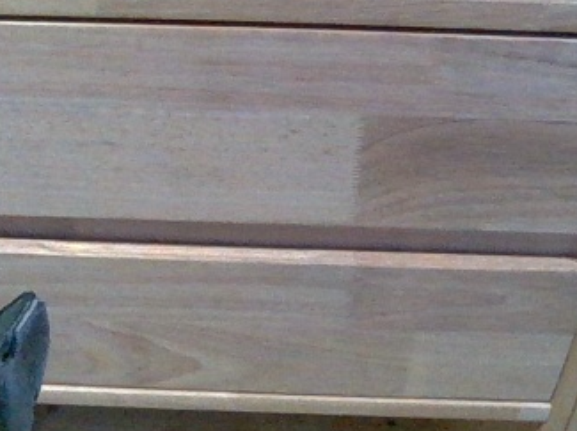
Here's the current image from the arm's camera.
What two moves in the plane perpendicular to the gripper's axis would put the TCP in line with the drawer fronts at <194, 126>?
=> left by 5.0 centimetres; down by 11.5 centimetres
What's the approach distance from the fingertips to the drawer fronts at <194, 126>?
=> 30.2 centimetres
